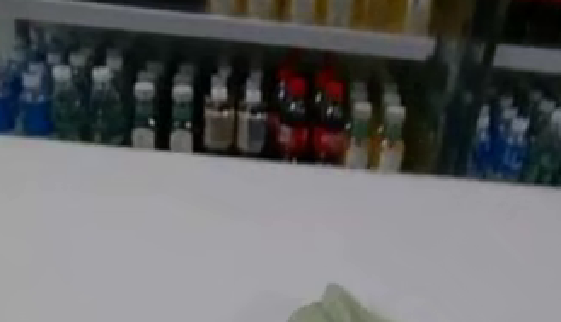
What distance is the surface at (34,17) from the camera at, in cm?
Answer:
Somewhere near 107.6 cm.
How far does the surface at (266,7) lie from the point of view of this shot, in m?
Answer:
The surface at (266,7) sits about 1.085 m away.
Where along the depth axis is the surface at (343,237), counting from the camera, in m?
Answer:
Approximately 0.338 m.
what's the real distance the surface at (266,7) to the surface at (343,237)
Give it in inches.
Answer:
Best guess: 32.2 in.
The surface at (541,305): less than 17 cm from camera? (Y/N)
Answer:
N
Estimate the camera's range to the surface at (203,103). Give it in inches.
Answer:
46.7 in.
